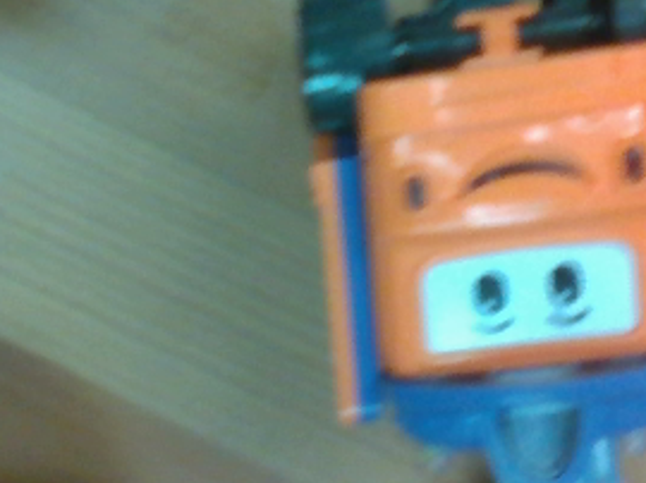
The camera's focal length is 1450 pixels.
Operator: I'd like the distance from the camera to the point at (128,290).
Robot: 0.250 m
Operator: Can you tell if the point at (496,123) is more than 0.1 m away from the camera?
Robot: Yes
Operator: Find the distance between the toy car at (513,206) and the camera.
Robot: 0.177 m
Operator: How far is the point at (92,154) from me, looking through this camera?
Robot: 0.248 m
